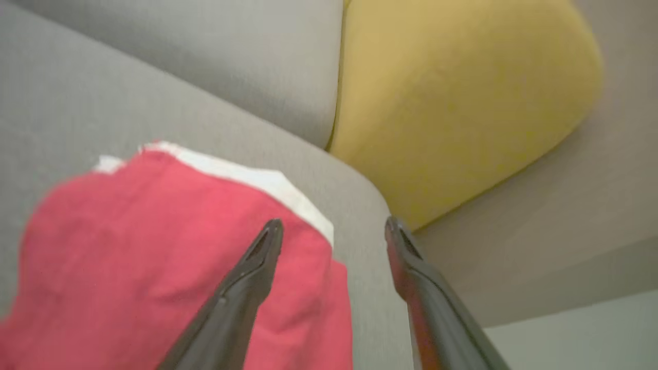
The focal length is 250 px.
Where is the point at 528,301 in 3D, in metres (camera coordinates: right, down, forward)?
(0.353, 0.172, 0.439)

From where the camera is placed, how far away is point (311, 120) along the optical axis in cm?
49.1

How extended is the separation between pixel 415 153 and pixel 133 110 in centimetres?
39.8

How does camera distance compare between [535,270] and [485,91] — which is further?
[535,270]

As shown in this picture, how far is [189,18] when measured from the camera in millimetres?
415

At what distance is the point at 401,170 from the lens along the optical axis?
472mm

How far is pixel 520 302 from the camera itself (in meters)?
0.445

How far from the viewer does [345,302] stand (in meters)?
0.242

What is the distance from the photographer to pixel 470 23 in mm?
333

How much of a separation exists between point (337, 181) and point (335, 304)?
0.636ft

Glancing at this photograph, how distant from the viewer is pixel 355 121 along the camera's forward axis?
0.496m

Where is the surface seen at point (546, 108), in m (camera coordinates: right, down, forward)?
(0.322, -0.144, 0.364)

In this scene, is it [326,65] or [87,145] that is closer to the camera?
[87,145]

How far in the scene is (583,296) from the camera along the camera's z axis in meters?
0.411

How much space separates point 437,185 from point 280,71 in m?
0.375

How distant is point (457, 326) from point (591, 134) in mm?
567

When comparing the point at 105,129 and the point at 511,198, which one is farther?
the point at 511,198
